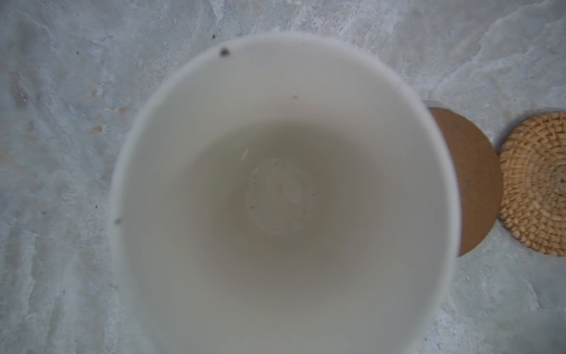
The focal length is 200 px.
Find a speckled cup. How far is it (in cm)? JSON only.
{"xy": [284, 226], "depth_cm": 15.1}
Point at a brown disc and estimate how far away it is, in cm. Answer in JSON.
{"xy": [472, 151], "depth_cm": 15.2}
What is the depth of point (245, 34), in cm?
16.6
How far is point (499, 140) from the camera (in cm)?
16.3
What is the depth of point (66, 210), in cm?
16.4
